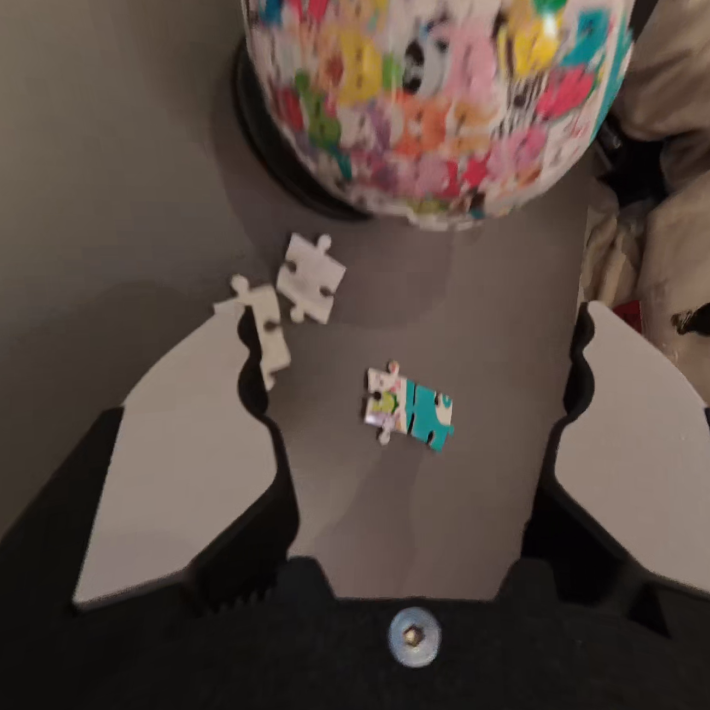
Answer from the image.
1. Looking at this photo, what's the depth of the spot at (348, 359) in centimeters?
20.1 cm
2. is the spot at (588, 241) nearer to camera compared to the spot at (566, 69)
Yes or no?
No
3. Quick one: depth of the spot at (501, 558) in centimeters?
25.9 cm
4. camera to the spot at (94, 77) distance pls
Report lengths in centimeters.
14.9 cm
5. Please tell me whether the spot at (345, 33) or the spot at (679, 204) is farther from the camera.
The spot at (679, 204)
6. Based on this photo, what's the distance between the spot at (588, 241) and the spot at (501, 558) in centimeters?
35.2 cm
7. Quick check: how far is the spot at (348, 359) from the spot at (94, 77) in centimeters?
13.1 cm
